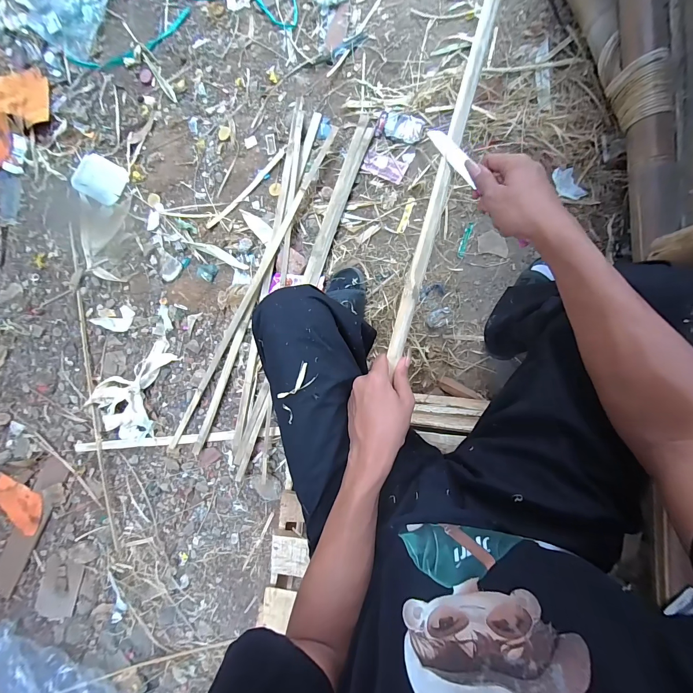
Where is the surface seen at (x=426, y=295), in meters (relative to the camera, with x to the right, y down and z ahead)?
(0.205, -0.131, 0.823)

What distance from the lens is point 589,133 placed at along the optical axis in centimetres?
73.4

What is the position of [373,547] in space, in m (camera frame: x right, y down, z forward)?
(0.030, 0.228, 0.364)

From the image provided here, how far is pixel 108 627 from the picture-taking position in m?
0.975

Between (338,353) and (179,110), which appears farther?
(179,110)

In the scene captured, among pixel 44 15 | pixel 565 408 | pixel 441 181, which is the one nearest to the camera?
pixel 565 408

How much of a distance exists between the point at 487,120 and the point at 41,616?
75.56 inches

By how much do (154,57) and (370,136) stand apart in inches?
26.84

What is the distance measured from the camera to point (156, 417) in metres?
0.938

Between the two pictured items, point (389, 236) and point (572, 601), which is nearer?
point (572, 601)

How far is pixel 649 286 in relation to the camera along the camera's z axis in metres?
0.348

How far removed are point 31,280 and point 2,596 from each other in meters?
1.002

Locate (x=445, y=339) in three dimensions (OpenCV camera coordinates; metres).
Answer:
(0.252, -0.017, 0.820)

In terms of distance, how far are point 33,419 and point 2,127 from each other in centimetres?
89.1

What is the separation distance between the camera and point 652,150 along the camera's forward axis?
0.517m

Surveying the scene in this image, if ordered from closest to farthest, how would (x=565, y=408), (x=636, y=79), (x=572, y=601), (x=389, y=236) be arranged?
(x=572, y=601), (x=565, y=408), (x=636, y=79), (x=389, y=236)

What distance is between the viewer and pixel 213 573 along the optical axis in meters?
0.925

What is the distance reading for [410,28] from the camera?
0.830 m

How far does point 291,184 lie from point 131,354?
685 millimetres

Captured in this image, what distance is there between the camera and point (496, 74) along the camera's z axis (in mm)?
797

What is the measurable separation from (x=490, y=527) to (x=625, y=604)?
0.144 meters

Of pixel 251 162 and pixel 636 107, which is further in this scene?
pixel 251 162

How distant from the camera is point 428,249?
0.402 m
